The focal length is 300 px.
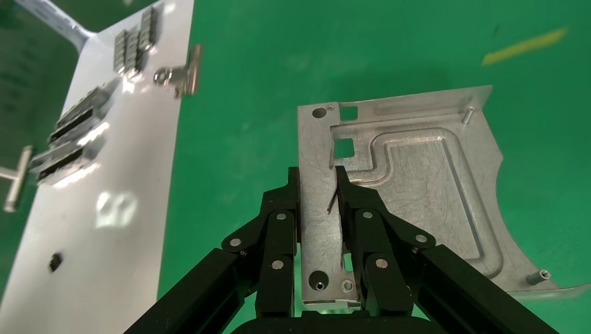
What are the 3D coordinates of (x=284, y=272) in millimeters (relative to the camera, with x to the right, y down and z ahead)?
(-4, 31, 91)

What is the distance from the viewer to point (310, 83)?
28.5cm

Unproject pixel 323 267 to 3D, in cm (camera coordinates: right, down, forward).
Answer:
(1.2, 4.2, 13.0)

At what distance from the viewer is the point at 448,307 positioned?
3.56 inches

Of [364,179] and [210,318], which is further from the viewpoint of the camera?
[364,179]

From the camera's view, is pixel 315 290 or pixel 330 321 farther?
pixel 315 290

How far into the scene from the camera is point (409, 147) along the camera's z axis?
0.18m

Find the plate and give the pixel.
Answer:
[417, 181]

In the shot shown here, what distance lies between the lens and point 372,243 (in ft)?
0.33

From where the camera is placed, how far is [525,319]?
7.3 cm

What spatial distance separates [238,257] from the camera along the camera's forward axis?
99 mm

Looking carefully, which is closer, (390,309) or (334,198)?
(390,309)

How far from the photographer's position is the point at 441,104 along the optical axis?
187 mm

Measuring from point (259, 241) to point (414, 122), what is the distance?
13.2cm

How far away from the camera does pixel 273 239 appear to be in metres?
0.11

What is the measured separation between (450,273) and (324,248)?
57 millimetres

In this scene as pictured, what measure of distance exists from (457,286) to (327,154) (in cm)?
9.3

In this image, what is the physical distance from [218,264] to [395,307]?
5.3cm
